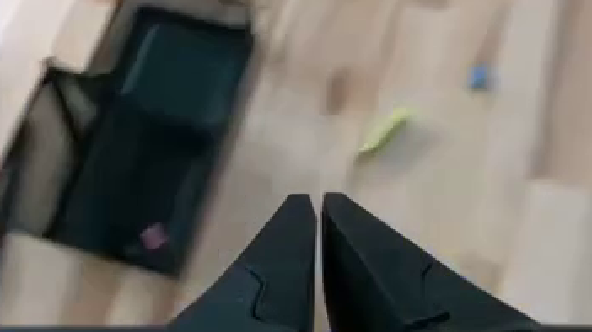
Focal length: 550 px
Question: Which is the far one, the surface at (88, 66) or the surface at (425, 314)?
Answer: the surface at (88, 66)

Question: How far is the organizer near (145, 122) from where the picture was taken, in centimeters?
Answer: 42.5 cm

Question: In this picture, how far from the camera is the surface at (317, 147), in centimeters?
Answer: 42.4 cm

